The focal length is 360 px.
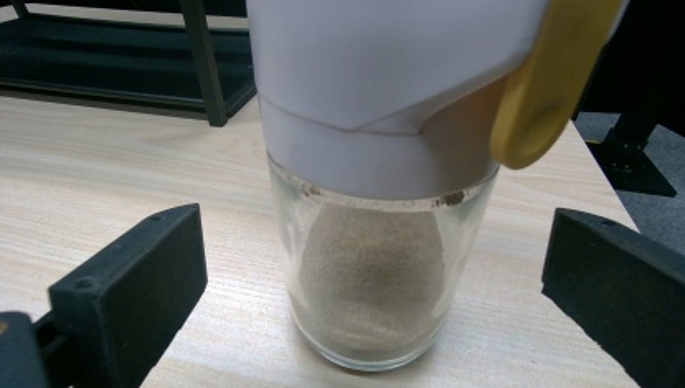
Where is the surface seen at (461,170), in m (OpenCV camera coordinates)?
(0.024, -0.005, 0.072)

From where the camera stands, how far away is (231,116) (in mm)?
299

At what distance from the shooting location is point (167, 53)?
0.391 meters

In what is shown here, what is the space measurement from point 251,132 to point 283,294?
0.508 feet

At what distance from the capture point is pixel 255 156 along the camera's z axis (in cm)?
25.2

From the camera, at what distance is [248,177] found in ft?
0.762

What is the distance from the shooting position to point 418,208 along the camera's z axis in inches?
3.01

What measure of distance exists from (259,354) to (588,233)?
0.391ft

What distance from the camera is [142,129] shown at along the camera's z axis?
0.280m

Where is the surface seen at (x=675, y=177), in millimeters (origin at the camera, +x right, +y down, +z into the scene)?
(1318, -65, 1413)

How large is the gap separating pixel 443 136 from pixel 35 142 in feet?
1.034

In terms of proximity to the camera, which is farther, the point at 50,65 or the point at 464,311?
the point at 50,65

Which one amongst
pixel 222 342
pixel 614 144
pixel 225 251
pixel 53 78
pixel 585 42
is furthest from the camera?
pixel 614 144

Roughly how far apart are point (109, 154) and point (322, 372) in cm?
21.6

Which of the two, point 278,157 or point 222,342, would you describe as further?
point 222,342

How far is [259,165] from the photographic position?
0.243 metres

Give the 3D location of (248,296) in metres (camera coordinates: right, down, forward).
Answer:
(-0.042, 0.046, 0.161)

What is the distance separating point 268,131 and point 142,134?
0.237 m

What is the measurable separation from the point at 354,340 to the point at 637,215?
1.511 metres

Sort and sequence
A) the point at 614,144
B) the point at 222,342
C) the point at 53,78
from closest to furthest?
1. the point at 222,342
2. the point at 53,78
3. the point at 614,144

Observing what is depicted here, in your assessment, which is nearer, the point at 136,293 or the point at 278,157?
the point at 136,293

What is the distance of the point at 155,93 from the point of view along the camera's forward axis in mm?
304

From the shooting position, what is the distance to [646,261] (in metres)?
0.067
